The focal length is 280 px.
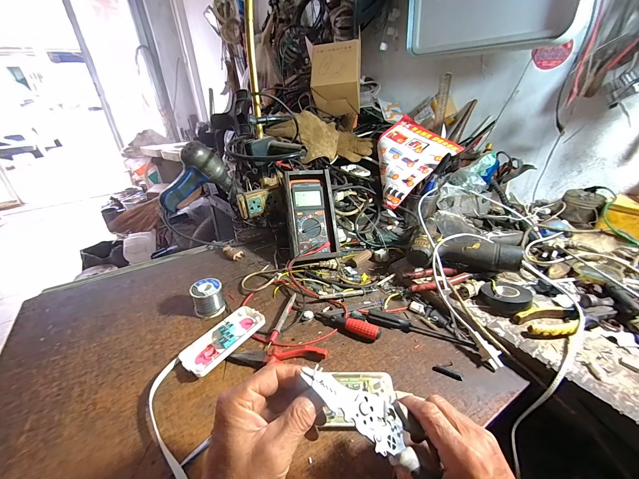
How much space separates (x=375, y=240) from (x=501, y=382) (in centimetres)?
38.8

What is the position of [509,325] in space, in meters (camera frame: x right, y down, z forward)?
(0.302, 0.136, 0.439)

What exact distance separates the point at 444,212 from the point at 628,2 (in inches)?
22.93

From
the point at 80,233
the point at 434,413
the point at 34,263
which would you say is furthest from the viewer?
the point at 80,233

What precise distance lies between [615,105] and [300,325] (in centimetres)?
93.4

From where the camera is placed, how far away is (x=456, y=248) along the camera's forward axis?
1.729ft

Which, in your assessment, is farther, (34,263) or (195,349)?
(34,263)

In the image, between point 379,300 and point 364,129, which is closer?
point 379,300

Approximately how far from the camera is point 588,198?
2.381ft

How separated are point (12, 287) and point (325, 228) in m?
2.271

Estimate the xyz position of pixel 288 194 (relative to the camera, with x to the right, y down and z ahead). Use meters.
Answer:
(-0.068, -0.100, 0.609)

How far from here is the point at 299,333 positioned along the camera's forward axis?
46.1cm

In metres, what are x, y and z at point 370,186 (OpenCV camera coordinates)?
(0.145, -0.150, 0.784)

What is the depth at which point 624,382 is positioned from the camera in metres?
0.358

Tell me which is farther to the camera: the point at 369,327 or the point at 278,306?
the point at 278,306

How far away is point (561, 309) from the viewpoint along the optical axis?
0.454 m

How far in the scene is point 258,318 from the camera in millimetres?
457

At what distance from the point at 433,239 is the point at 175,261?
578 millimetres

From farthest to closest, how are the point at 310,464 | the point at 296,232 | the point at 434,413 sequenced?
the point at 296,232
the point at 310,464
the point at 434,413

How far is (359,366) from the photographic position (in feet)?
1.341

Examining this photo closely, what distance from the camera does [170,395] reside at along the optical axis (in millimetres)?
368

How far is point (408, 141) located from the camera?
0.807 metres

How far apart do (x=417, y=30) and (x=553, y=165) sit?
0.603m
